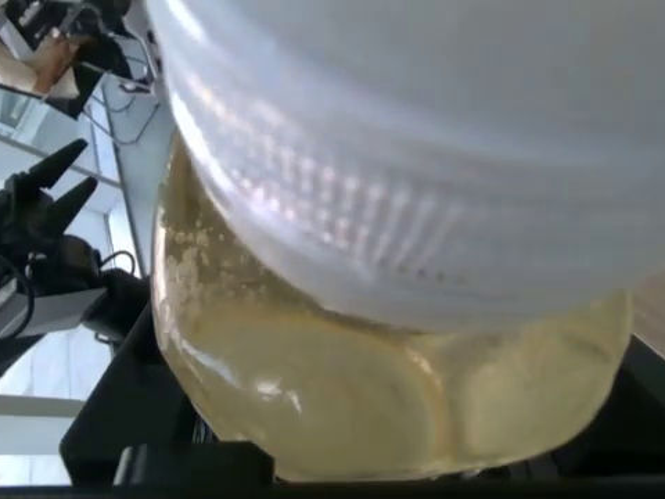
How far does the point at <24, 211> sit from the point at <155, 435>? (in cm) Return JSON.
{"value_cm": 51.0}
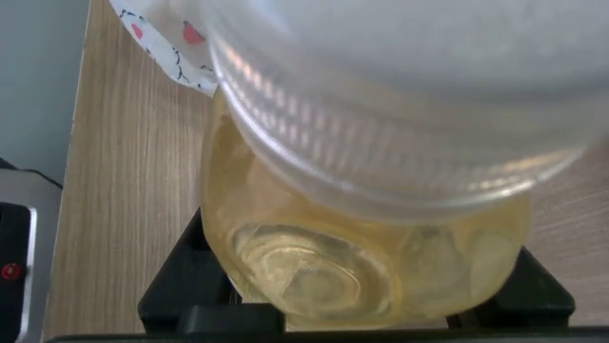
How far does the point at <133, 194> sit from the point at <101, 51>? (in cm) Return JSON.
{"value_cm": 15.0}
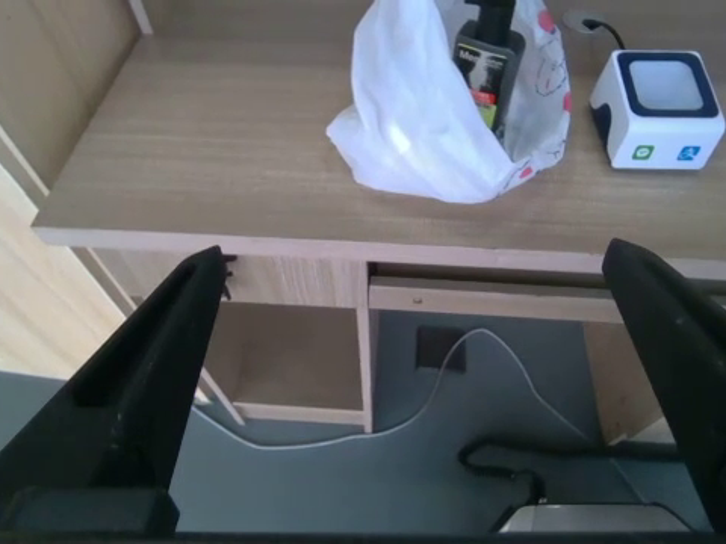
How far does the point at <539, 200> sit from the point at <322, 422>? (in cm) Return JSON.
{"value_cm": 74.0}
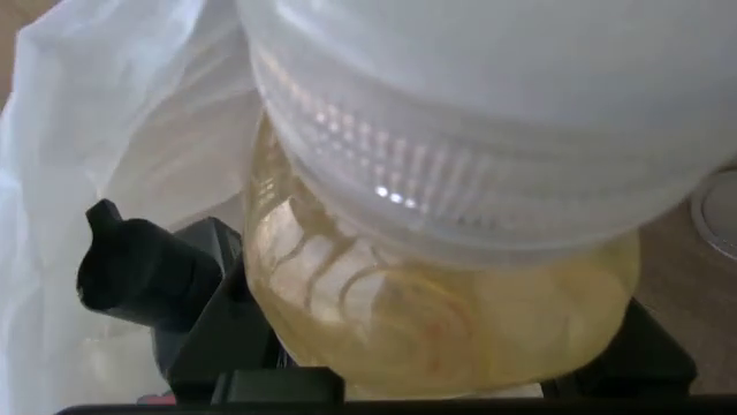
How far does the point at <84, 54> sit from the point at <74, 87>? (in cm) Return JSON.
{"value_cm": 1.5}
